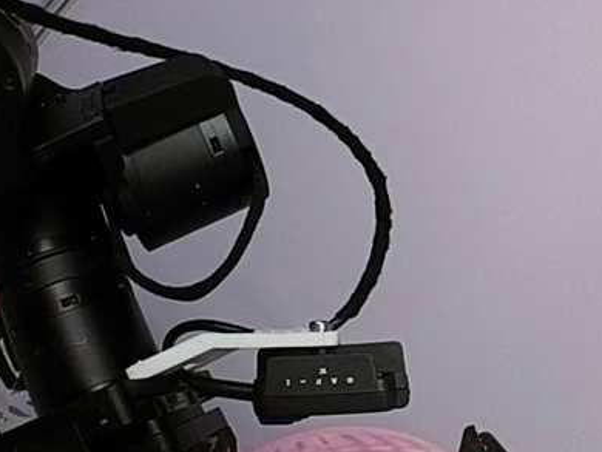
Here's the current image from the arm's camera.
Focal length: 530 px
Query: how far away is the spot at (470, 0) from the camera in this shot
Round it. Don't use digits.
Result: Sixty-one centimetres.
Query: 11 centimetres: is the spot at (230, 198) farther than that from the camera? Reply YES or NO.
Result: YES.
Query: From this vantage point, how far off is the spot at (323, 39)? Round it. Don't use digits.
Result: Sixty-five centimetres.
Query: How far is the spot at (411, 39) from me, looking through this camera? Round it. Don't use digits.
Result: Sixty-two centimetres.
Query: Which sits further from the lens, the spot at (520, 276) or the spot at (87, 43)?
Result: The spot at (87, 43).
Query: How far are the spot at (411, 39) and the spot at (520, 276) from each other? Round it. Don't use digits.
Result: Thirty-two centimetres.
